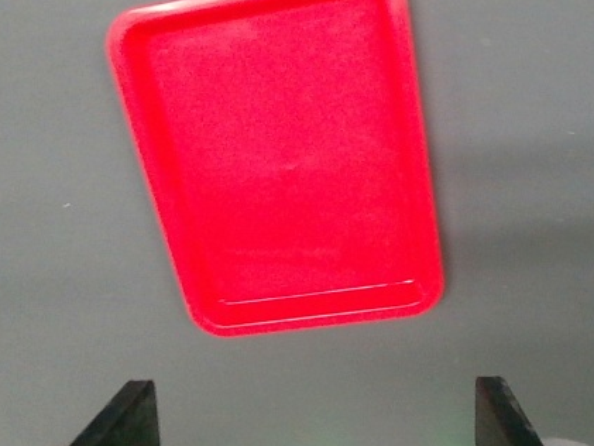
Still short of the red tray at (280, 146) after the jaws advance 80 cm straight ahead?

No.

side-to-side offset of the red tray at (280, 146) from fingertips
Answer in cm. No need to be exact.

Just about 6 cm to the left.

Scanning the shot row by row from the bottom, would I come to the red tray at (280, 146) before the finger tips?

No.

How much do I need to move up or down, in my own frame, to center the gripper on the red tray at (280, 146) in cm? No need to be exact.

That's 9 cm up, gripper frame.

